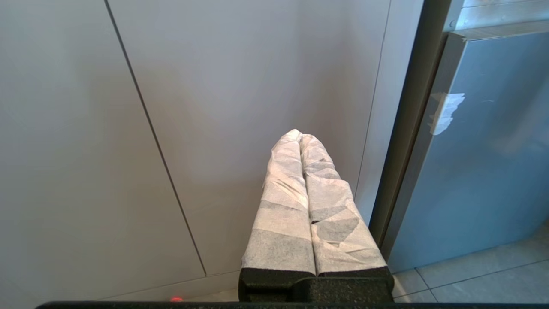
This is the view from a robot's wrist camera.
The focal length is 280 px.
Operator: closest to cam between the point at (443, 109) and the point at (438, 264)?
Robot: point at (443, 109)
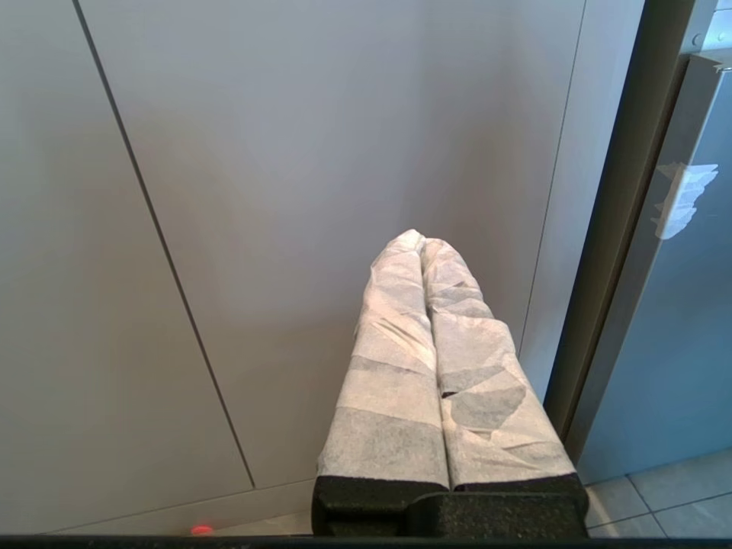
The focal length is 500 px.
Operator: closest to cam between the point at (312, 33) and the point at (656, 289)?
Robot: point at (312, 33)
